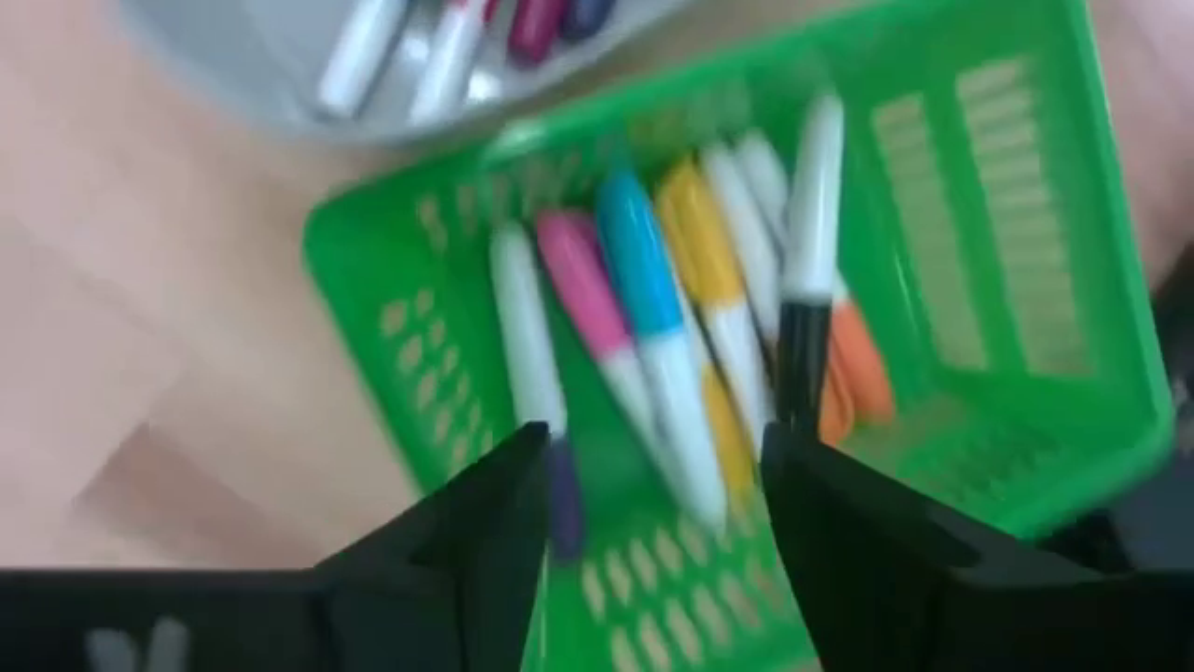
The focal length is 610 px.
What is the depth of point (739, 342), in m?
0.15
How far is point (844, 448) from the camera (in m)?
0.16
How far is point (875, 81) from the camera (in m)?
0.15
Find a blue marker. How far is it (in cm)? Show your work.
Location: (637, 258)
Edge pixels: (643, 357), (692, 344)
Span in the image = √((692 - 643)² + (357 - 344)²) = 51 px
True span ≈ 1.3 cm
Depth = focal length × true span / span in the image = 610 × 1.3 / 51 = 15.5 cm
